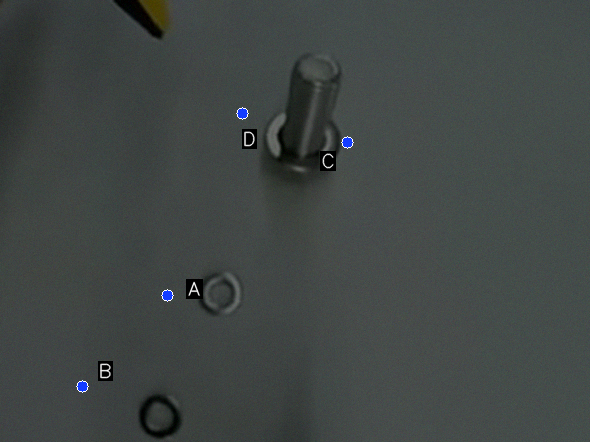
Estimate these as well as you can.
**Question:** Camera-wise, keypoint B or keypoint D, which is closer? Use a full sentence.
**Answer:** Comparing keypoint B with keypoint D, the nearer to the camera is keypoint B.

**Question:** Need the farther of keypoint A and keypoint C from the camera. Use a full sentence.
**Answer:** Between keypoint A and keypoint C, the one lying at greater depth is keypoint C.

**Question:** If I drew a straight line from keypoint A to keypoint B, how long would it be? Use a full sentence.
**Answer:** The distance of keypoint A from keypoint B is about 58 mm.

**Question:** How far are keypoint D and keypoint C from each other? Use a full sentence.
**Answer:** The distance separating keypoint D and keypoint C is roughly 57 mm.

